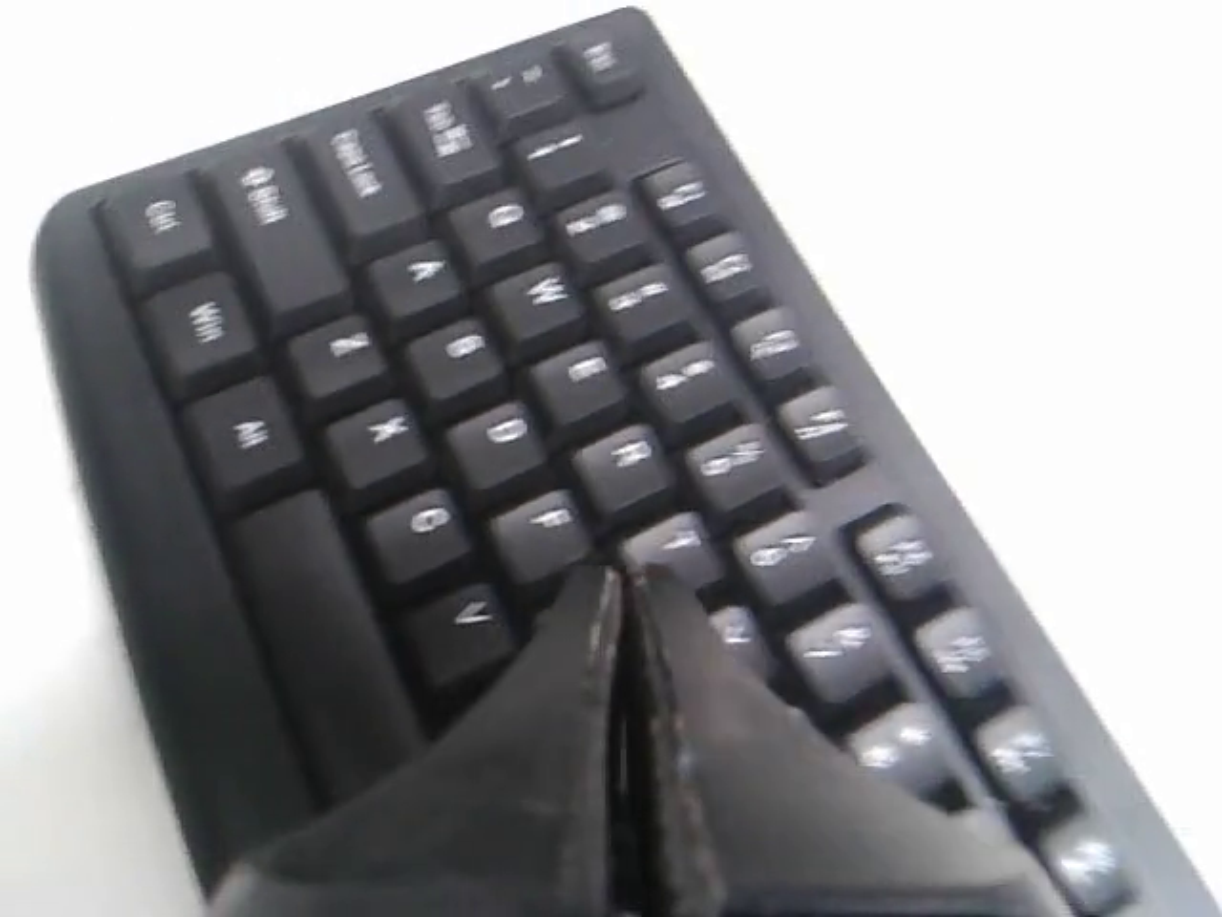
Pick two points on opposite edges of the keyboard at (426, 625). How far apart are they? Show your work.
Actual span ≈ 14.6 cm
Edges: (149, 719), (927, 458)
Span in pixels = √((927 − 149)² + (719 − 458)²) = 821 px
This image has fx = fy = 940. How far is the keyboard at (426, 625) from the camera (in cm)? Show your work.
Distance from the camera = focal length × actual span ÷ span in pixels = 940 × 14.6 ÷ 821 = 16.7 cm
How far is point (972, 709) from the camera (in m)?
0.164
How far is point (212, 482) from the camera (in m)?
0.165
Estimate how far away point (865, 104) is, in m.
0.242
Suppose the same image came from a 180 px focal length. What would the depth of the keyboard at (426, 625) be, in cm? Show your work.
Distance from the camera = focal length × actual span ÷ span in pixels = 180 × 14.6 ÷ 821 = 3.2 cm
